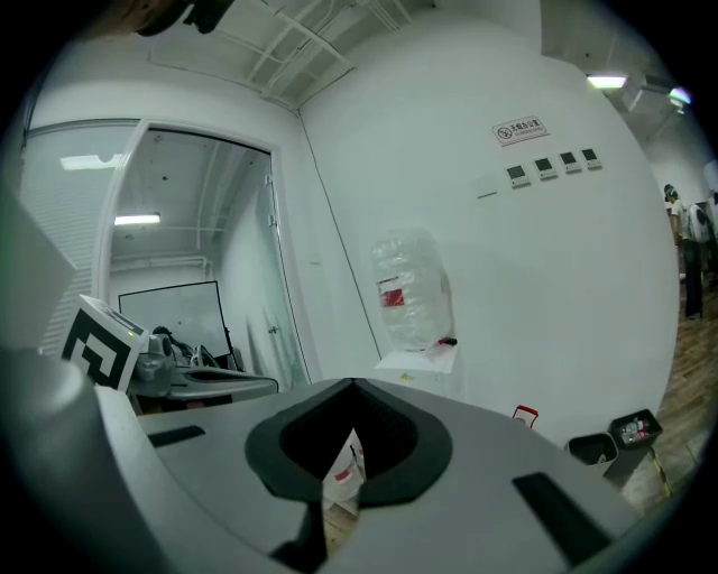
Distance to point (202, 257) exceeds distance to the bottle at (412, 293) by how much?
2.74m
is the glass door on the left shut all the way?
no, it's standing open.
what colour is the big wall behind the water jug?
it's white.
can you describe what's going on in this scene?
it's a fisheye view of an indoor office-like space with white walls, with grey gripper parts in the foreground. a big clear water jug sits on a white dispenser by the wall, and an open doorway on the left leads to a room with a whiteboard. on the right there are some bins and a person standing in the background.
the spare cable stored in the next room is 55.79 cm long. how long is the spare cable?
55.79 cm
